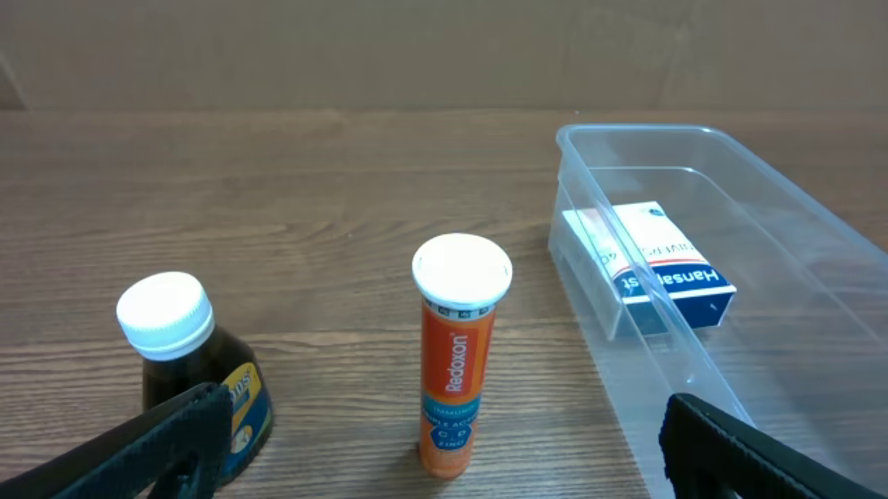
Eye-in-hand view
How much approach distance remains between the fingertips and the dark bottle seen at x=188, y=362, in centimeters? 6.8 cm
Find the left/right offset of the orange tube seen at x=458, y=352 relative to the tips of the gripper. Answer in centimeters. right by 0.5 cm
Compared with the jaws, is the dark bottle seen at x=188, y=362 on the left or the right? left
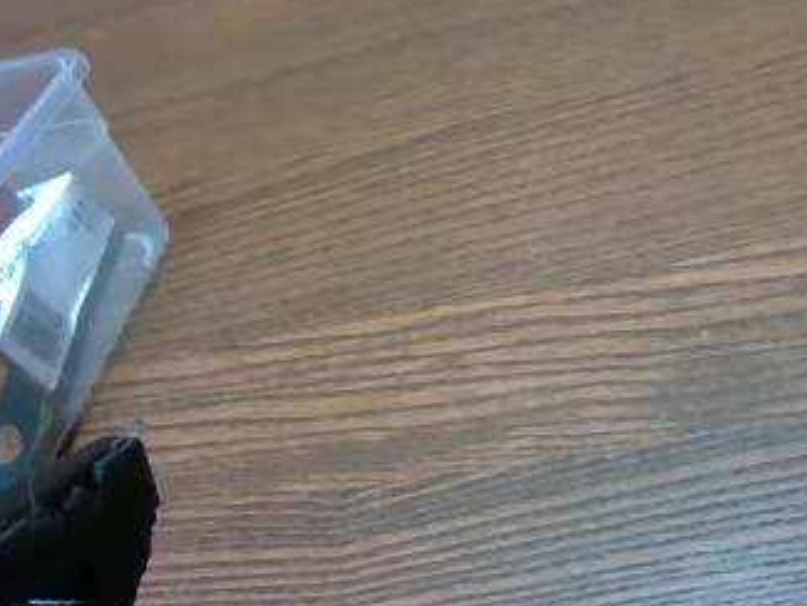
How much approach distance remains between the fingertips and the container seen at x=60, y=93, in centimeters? 24.1 cm
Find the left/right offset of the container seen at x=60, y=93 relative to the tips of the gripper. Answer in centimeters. left by 19.1 cm
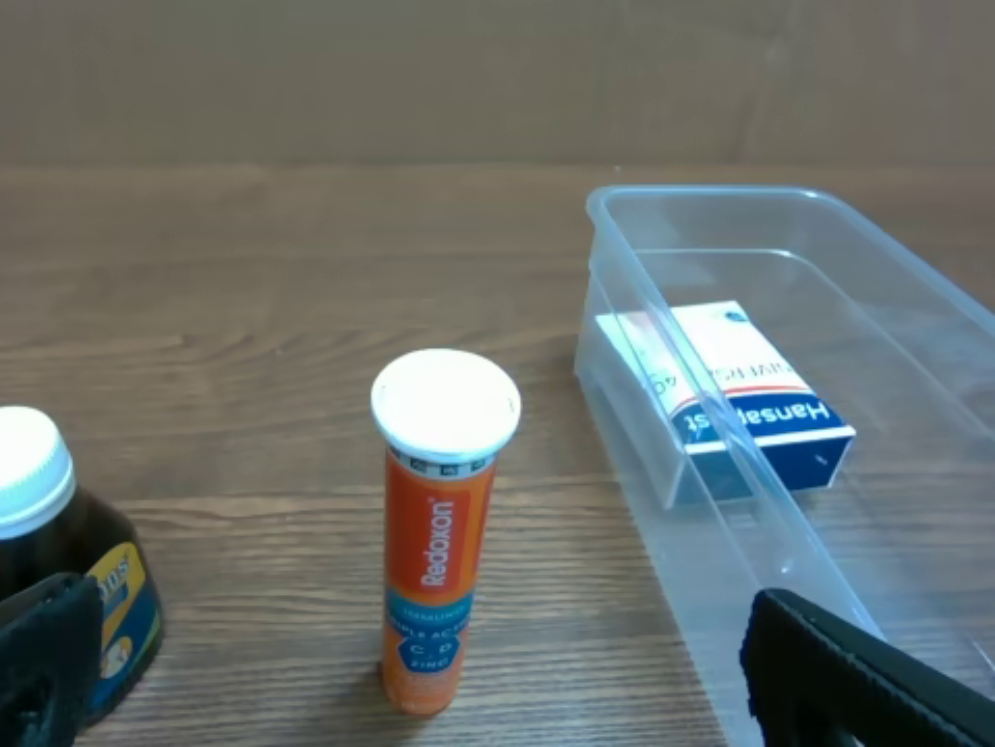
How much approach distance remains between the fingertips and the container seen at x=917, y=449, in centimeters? 17.7 cm
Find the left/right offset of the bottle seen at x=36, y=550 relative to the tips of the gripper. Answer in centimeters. left by 10.1 cm
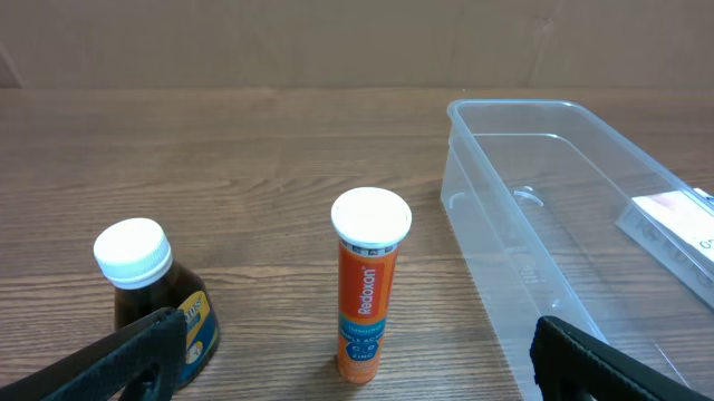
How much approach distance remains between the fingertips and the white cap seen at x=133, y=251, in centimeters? 6.7 cm
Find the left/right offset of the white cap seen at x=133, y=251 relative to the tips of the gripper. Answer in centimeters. left by 10.3 cm
